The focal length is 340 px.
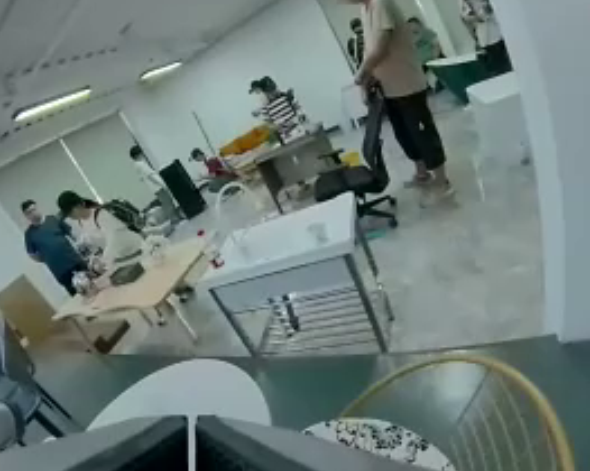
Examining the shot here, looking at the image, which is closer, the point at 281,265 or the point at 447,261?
the point at 281,265

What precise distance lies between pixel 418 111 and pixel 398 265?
3.715 feet

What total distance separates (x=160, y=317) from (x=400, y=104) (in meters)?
2.81

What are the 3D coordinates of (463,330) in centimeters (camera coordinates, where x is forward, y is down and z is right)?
(169.1, 46.5, 86.4)

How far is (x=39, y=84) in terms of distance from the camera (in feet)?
9.12

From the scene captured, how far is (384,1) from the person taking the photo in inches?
84.47

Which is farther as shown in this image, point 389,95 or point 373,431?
point 389,95

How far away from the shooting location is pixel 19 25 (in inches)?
74.25

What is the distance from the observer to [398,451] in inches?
21.75

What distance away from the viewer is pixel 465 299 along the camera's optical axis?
6.133ft

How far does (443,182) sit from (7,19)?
12.241 feet

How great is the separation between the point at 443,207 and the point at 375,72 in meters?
1.15

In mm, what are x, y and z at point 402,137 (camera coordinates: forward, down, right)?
(2838, -797, 907)

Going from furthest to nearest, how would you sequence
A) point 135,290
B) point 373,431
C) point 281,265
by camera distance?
point 135,290 → point 281,265 → point 373,431

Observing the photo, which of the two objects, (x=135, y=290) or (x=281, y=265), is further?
(x=135, y=290)

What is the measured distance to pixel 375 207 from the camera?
3173mm

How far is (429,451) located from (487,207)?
236.6 cm

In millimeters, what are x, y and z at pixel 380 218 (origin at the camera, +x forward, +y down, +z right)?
(3022, -146, 741)

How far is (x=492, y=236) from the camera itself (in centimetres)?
221.2

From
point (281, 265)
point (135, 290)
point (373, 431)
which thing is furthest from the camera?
point (135, 290)

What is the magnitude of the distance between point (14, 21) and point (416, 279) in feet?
11.44

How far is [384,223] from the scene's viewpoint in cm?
293.7

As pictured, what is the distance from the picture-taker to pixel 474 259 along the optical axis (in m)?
2.11
